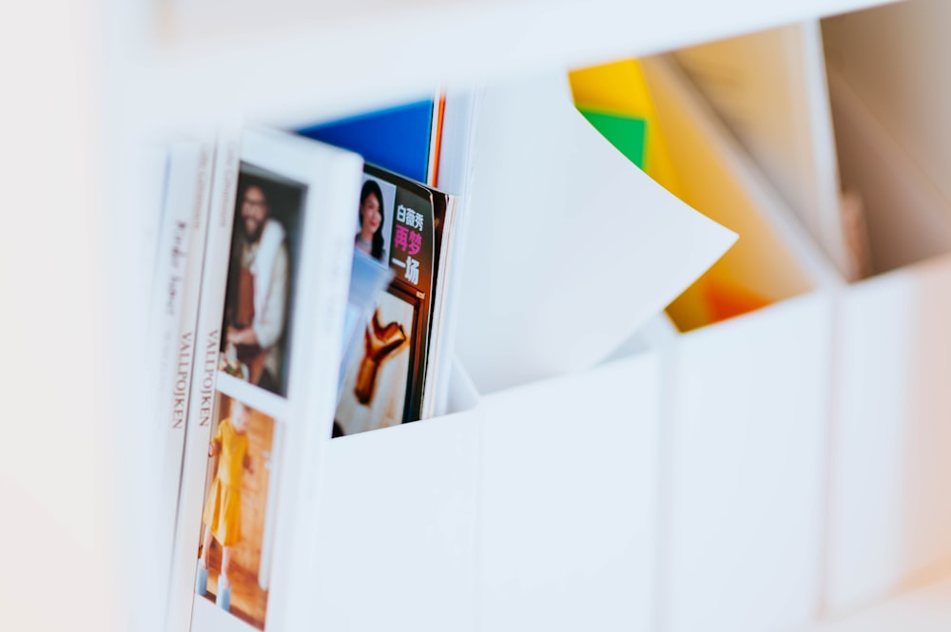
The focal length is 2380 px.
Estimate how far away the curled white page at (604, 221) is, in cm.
132.5
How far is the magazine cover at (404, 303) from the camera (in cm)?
128.3
